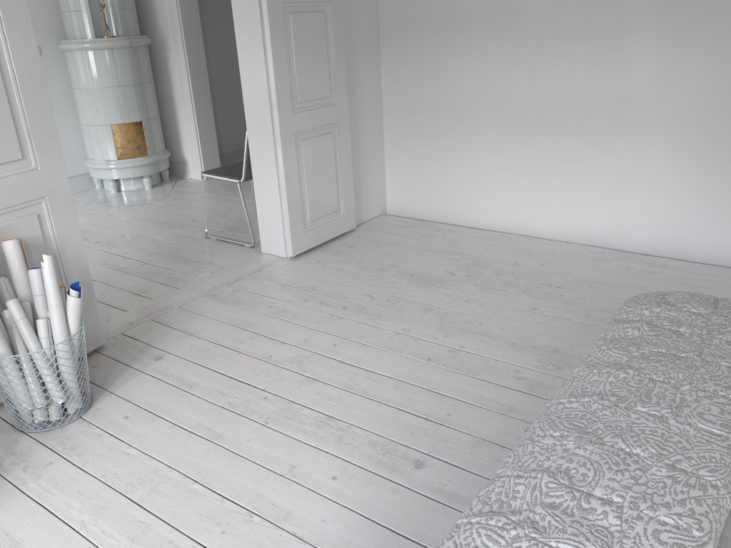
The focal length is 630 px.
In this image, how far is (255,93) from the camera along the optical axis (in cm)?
369

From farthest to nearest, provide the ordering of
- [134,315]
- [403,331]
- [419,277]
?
[419,277] → [134,315] → [403,331]

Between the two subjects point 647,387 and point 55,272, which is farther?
point 55,272

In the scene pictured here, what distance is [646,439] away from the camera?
1211mm

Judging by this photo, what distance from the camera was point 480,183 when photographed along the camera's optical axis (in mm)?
4299

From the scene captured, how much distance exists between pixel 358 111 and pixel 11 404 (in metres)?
2.78

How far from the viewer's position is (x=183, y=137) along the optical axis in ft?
20.1

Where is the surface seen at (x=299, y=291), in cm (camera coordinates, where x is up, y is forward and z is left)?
(-11, 351, 37)

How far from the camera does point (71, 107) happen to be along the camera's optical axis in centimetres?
580

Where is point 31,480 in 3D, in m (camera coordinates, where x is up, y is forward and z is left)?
(-0.70, 2.13, 1.13)

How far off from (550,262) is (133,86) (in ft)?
13.0

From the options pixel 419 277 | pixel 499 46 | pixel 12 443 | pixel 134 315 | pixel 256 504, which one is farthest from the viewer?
pixel 499 46

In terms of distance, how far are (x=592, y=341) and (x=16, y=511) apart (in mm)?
2304

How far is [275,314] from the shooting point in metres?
3.25

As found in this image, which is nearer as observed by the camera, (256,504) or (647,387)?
(647,387)

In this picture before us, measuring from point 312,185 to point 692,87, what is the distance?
221 cm

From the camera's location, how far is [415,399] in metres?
2.46

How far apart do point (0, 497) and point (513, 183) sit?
3.29 m

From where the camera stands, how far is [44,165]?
2596 mm

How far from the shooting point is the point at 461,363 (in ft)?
8.84

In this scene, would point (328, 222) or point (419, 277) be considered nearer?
point (419, 277)

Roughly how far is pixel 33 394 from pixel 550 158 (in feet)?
10.2

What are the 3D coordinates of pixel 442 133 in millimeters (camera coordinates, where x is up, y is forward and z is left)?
(952, 4343, -526)
